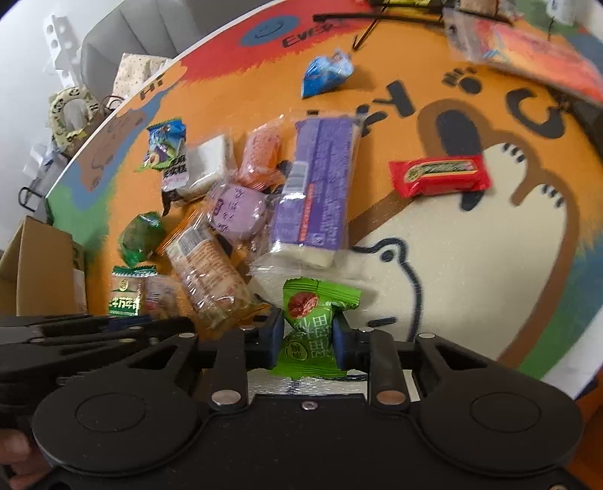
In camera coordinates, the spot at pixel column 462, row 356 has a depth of seven centimetres.
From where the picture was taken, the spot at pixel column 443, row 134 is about nineteen centimetres away.
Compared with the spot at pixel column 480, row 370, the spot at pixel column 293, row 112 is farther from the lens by eighteen centimetres.
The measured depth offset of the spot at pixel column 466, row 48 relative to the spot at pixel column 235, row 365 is twelve centimetres.
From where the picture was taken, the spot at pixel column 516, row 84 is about nineteen centimetres away.
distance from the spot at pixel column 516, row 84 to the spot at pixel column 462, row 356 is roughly twenty-eight centimetres
